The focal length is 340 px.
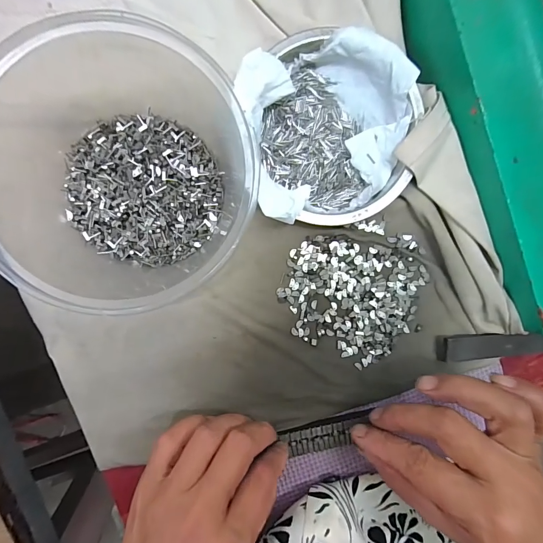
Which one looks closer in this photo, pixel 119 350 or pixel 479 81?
pixel 479 81

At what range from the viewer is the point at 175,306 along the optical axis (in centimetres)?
23.6

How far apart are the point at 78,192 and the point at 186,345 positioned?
12.3 centimetres

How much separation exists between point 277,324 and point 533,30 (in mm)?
237

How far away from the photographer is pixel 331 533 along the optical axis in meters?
0.221

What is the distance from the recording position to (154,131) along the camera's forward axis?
22.5 cm

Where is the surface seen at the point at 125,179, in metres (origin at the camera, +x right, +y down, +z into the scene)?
(-0.092, -0.058, 0.216)

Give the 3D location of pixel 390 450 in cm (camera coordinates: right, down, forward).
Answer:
(6.9, 10.4, 19.8)

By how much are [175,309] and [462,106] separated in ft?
0.760

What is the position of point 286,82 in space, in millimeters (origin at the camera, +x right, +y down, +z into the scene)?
(10, -122, 220)

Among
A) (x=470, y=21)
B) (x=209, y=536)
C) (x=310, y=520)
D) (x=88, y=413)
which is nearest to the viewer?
(x=209, y=536)

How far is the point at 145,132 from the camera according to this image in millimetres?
226

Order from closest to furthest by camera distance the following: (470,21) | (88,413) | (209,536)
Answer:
(209,536)
(470,21)
(88,413)

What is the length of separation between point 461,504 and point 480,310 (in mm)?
126

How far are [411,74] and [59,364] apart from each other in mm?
307

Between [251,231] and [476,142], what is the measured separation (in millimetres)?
157

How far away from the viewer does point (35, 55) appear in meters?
0.164

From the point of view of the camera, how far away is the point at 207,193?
0.769 ft

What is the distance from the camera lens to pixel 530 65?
0.201 m

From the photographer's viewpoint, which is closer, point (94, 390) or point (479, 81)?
point (479, 81)

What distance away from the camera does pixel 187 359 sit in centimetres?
24.1

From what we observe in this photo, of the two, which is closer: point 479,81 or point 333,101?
point 479,81

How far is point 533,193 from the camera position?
21.2 centimetres
